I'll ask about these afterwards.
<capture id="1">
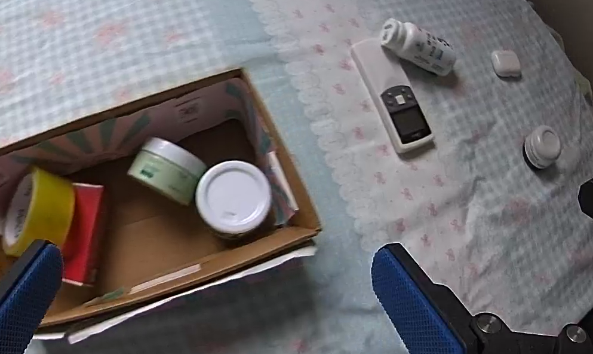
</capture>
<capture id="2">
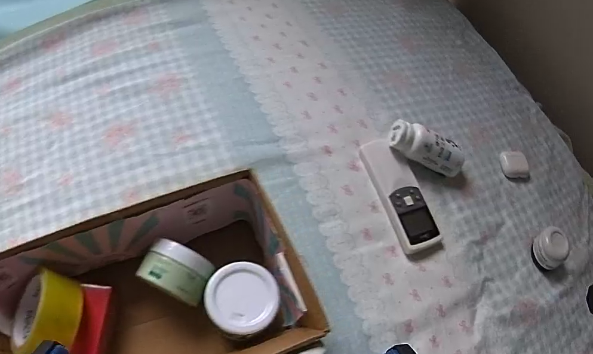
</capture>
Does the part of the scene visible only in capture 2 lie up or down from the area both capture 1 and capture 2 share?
up
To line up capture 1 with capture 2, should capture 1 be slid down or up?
down
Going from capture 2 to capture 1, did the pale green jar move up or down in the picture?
up
